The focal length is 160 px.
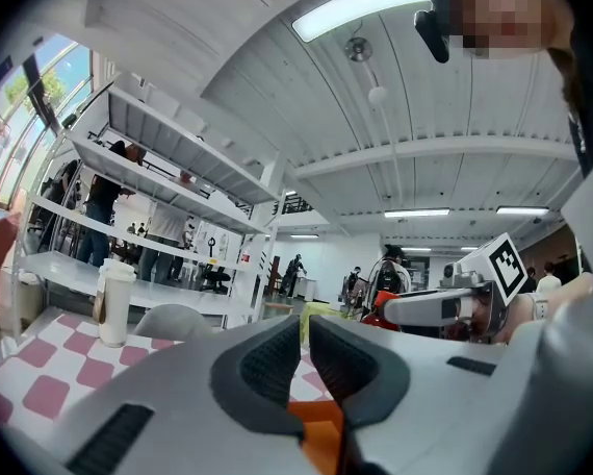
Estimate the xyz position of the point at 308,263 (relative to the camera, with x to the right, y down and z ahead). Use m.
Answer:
(0.383, 0.824, 5.002)

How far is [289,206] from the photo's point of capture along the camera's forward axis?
5.498 metres

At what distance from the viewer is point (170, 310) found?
0.518 metres

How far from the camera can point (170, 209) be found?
139.2 cm

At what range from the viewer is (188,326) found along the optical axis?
1.774 ft

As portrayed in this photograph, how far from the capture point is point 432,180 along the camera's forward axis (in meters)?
2.066

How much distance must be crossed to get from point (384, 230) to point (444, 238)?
1971mm

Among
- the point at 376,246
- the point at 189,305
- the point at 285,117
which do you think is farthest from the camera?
the point at 376,246

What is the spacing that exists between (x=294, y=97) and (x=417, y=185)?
2432mm

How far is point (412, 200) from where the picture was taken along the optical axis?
272.0cm

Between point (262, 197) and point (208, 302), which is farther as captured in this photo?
point (262, 197)

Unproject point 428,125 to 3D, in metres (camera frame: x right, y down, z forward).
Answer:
(1.538, -1.338, 1.277)

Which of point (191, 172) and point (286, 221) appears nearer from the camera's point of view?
point (191, 172)

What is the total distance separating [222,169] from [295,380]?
162.3cm

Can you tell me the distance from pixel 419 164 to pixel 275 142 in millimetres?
2229

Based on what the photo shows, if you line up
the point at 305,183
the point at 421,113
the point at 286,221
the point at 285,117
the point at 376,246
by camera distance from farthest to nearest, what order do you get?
1. the point at 286,221
2. the point at 376,246
3. the point at 305,183
4. the point at 285,117
5. the point at 421,113

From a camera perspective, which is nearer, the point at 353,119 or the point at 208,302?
the point at 208,302

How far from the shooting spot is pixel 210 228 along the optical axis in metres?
4.677

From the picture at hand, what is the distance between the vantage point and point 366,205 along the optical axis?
337.3 cm

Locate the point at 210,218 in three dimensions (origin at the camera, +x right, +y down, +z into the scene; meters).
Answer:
(-0.907, -0.205, 1.549)

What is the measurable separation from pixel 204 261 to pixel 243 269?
16.01 inches

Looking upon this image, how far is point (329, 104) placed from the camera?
1.461m

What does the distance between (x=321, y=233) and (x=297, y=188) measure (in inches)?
97.07
